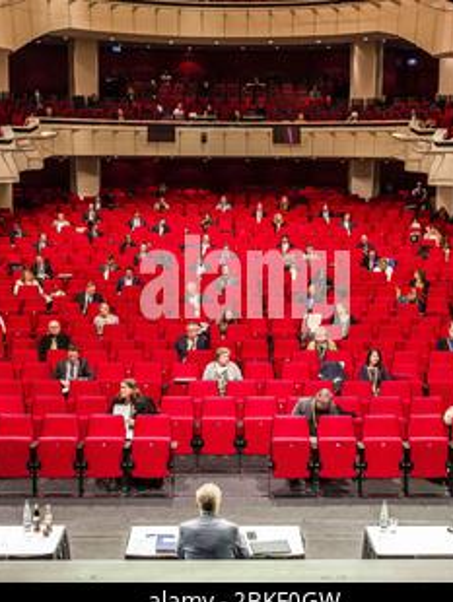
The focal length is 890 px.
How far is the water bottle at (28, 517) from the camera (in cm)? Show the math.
Edge pixels: (27, 499), (27, 531)
Real span ~ 21.1 cm
Span in pixels = 531 - 499 = 32 px
Distance from the camera = focal length * real span / span in pixels = 890 * 21.1 / 32 = 586.8 cm
